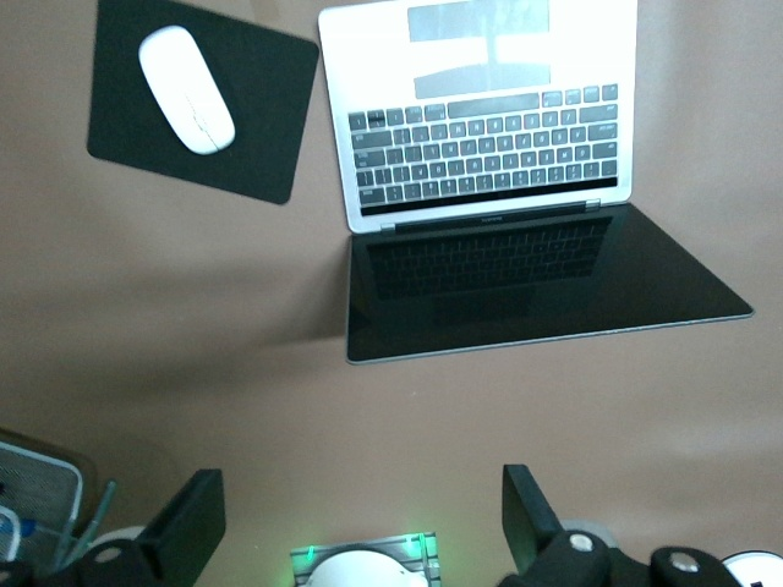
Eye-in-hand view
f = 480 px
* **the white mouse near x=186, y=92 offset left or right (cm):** left 18.6
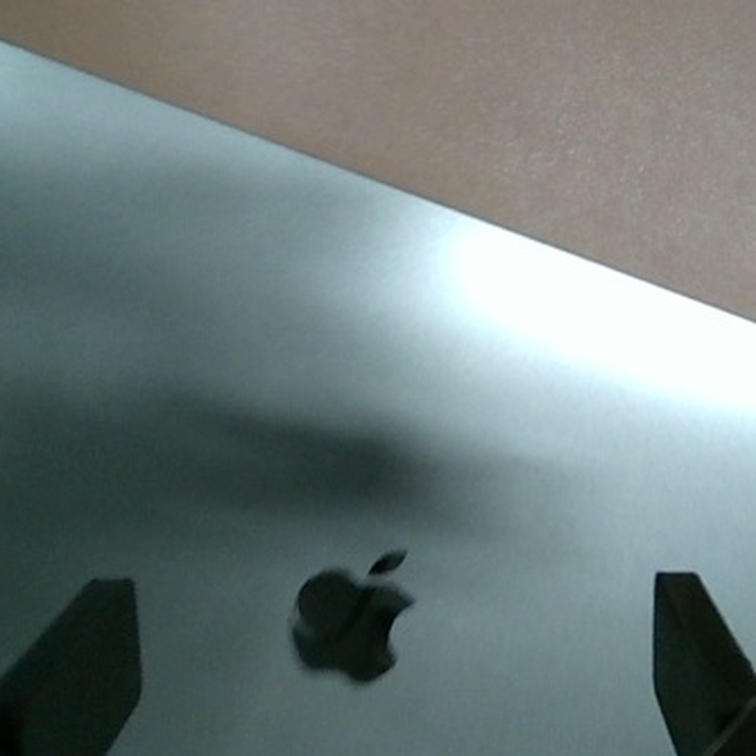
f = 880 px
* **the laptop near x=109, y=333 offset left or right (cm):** left 7.5
